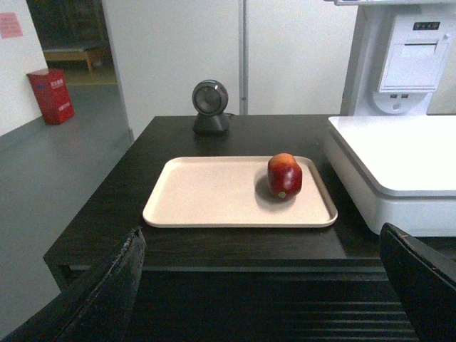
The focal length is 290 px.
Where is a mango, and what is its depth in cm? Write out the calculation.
Location: (285, 175)
Edges: (267, 176), (302, 176)
Apparent span = 302 - 267 = 35 px
Real span ≈ 5.7 cm
Depth = focal length · real span / apparent span = 290 · 5.7 / 35 = 47.2 cm
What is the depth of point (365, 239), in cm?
40.0
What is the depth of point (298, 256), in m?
0.378
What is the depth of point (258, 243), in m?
0.403
